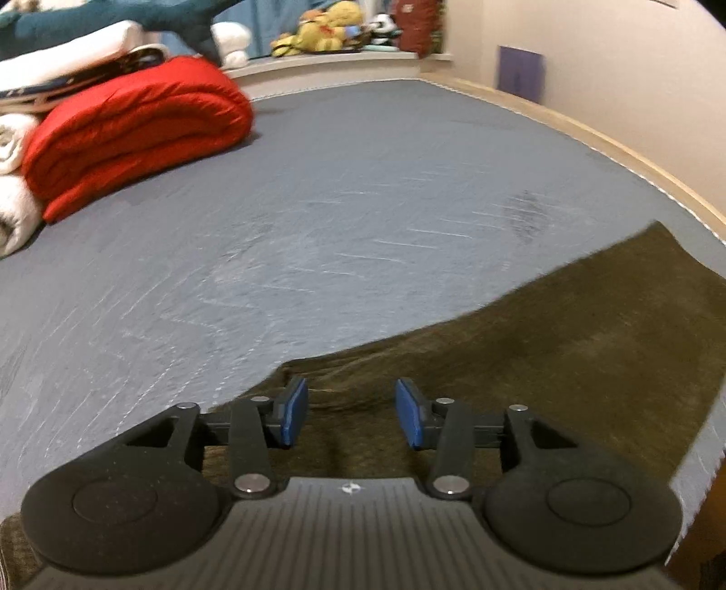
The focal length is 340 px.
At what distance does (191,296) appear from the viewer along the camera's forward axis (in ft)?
1.201

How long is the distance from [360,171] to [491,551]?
584mm

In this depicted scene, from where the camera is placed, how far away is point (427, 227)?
430 mm

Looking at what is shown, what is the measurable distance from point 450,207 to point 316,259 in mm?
218

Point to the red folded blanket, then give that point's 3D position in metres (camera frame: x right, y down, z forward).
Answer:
(132, 135), at (-0.466, -0.359, 0.541)

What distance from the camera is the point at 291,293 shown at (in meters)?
0.359

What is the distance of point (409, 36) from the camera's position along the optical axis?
112.6 cm

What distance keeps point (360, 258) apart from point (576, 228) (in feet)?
1.112

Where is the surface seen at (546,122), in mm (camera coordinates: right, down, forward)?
(586, -552, 794)

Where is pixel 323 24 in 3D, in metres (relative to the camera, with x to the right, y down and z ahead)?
(-0.124, -1.215, 1.090)

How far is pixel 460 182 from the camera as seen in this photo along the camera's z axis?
521 millimetres

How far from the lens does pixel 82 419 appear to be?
0.827 feet

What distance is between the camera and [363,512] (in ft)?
0.178

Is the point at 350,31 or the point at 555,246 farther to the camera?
the point at 350,31

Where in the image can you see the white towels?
(14, 181)

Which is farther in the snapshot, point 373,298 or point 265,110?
point 265,110

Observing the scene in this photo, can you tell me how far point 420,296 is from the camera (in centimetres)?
34.6

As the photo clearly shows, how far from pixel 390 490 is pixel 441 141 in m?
0.742
